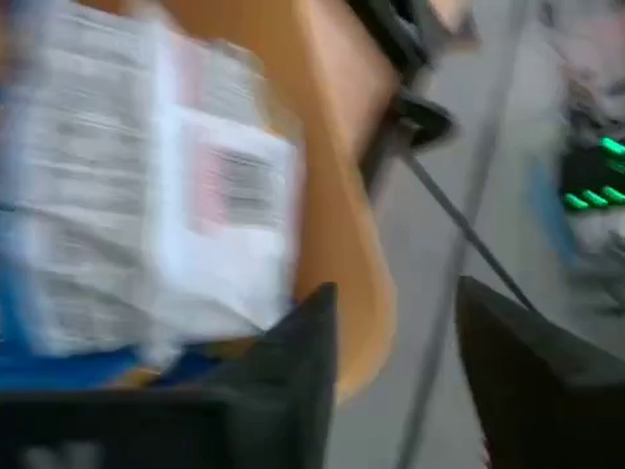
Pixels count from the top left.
Operator: Please verify whether the lens is less than 95 millimeters from the point at (298,67). (yes/no)
Robot: No.
Operator: Compared with the point at (322,186), is the point at (573,80) farther from the camera? (yes/no)
Robot: Yes.
Operator: how far away is the point at (298,67) from the point at (314,236)
Robot: Approx. 85 millimeters.
Operator: Quick sanity check: the point at (314,236) more than 130 millimeters out from the camera? (yes/no)
Robot: Yes.
Operator: Let me check the distance from the point at (573,80) to the point at (322,186).
Robot: Approx. 3456 millimeters.
Operator: what is distance of the point at (495,327) to the camera
Robot: Approx. 77 millimeters.
Operator: Next, the distance between the point at (559,435) and the point at (554,341).
Robot: Approx. 16 millimeters.
